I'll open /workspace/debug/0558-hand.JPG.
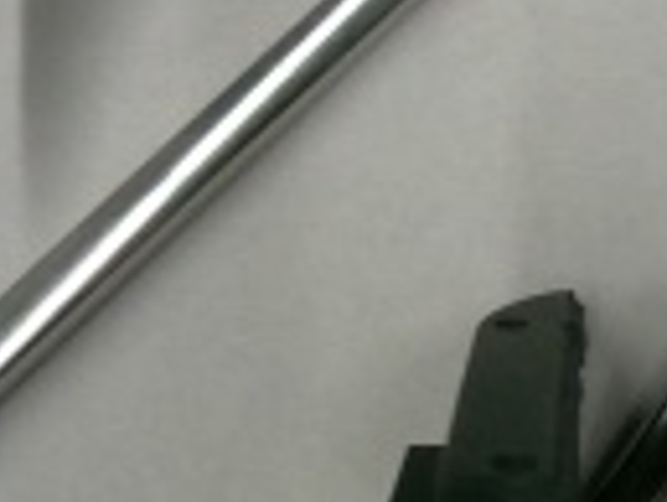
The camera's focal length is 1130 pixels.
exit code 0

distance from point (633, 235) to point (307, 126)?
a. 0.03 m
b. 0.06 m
a. 0.03 m
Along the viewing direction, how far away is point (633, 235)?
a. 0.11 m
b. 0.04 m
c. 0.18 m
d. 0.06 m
a. 0.11 m
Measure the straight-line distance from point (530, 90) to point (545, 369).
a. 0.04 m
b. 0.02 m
a. 0.04 m
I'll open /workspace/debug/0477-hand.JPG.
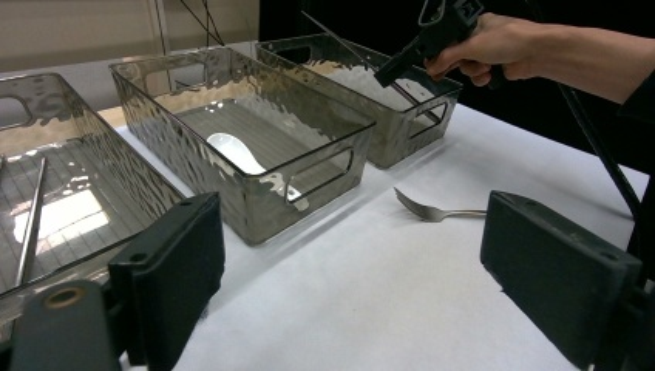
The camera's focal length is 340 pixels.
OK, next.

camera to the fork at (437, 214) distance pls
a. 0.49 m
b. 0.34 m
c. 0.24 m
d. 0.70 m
b. 0.34 m
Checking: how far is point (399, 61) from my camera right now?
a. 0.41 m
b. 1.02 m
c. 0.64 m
a. 0.41 m
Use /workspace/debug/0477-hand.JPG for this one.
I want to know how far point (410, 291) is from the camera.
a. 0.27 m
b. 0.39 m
a. 0.27 m
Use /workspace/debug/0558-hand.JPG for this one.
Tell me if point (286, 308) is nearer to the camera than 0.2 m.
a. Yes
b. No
a. Yes
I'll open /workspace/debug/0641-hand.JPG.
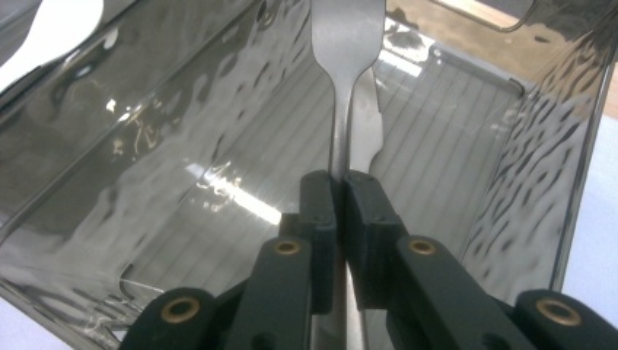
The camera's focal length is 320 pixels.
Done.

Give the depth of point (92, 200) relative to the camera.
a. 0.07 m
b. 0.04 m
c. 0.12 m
c. 0.12 m
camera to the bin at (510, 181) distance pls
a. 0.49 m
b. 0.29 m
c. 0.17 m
c. 0.17 m
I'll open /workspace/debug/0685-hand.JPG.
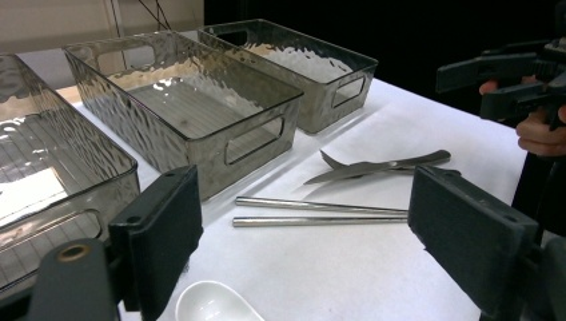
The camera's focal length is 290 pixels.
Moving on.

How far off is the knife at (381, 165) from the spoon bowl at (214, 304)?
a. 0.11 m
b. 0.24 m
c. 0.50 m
b. 0.24 m
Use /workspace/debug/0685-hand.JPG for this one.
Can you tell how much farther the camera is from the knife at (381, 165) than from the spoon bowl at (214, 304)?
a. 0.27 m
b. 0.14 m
b. 0.14 m
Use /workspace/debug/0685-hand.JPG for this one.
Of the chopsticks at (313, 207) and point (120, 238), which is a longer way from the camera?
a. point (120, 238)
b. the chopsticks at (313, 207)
b. the chopsticks at (313, 207)
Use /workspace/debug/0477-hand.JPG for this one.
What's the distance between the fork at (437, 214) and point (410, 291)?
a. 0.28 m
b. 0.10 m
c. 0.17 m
b. 0.10 m
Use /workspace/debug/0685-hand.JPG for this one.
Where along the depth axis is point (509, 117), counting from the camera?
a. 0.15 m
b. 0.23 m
b. 0.23 m
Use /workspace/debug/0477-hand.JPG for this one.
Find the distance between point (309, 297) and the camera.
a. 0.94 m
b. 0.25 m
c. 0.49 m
b. 0.25 m
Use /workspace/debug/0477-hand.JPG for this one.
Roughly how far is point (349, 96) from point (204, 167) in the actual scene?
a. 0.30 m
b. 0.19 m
b. 0.19 m
